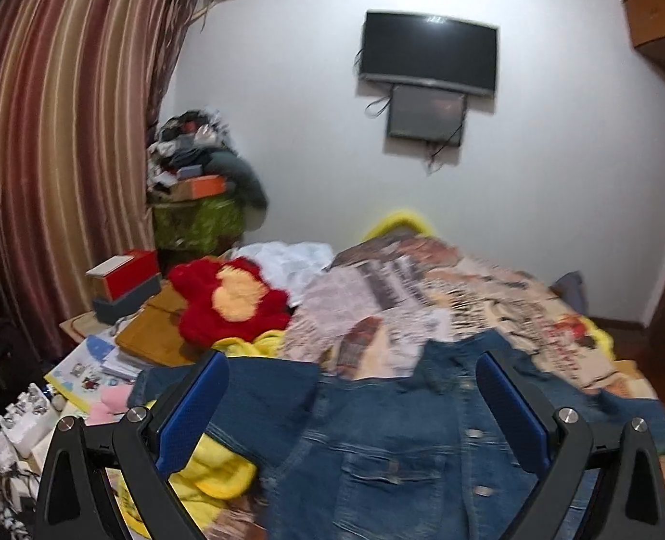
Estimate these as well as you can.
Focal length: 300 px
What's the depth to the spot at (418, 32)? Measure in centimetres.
Estimated at 115.3 cm.
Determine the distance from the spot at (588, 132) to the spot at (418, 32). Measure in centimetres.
~114.8 cm
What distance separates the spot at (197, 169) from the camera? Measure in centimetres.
Roughly 135.3 cm.
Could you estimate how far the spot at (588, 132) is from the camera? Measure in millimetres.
The camera is 1100 mm from the spot at (588, 132).
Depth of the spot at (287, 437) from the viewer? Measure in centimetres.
Maybe 34.9 cm.
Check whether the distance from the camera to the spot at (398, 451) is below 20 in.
yes
